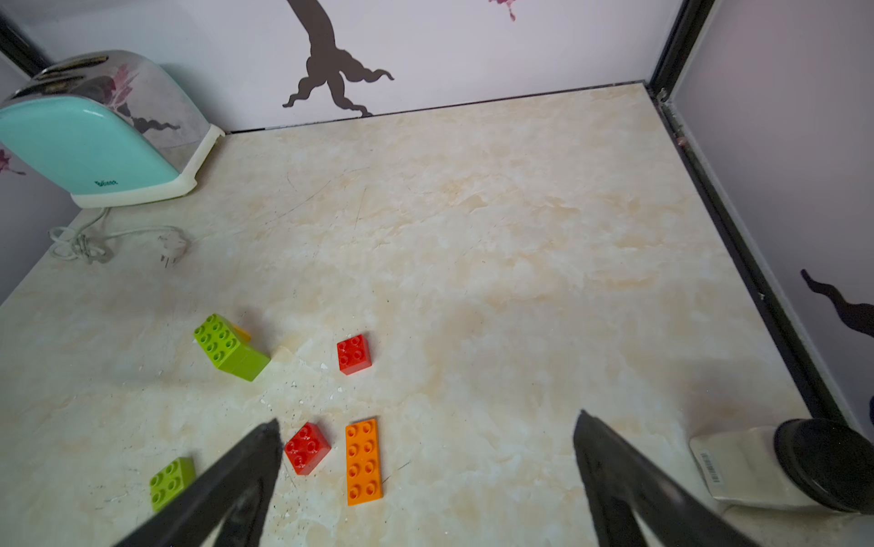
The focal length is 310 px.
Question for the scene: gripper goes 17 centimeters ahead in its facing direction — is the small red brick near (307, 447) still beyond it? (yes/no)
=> No
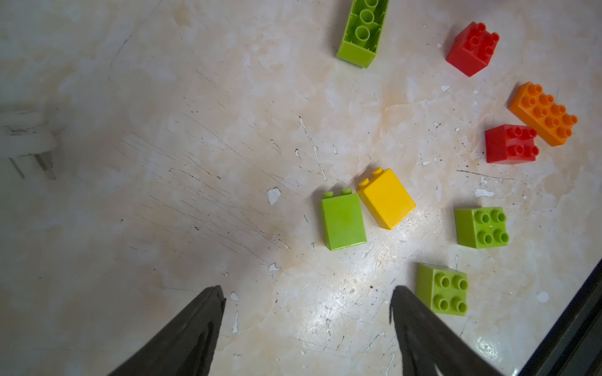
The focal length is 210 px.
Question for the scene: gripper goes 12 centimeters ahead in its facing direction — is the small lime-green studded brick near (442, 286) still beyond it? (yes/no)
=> No
